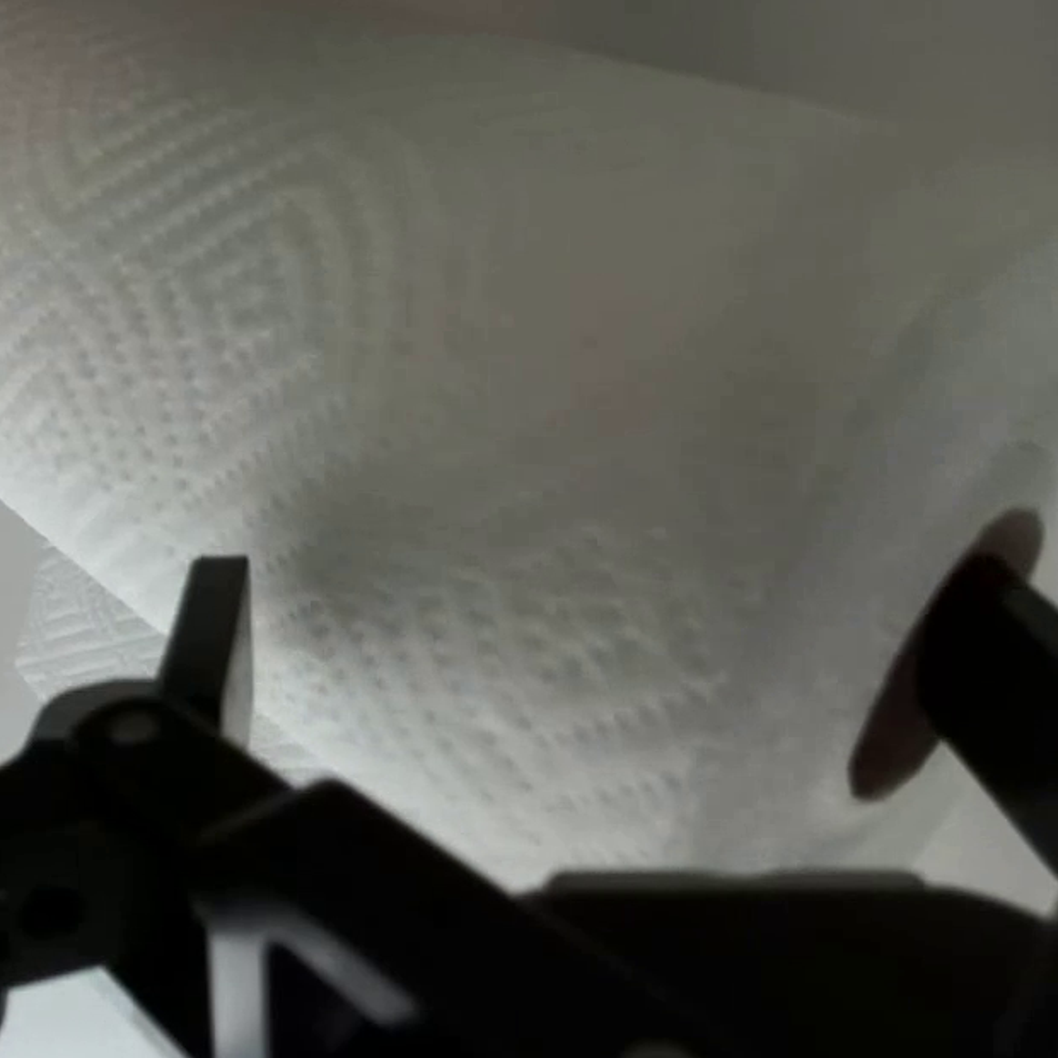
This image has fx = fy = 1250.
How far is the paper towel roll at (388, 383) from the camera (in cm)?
17.8
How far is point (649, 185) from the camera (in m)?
0.146
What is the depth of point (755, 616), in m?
0.123
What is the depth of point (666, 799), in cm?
12.9
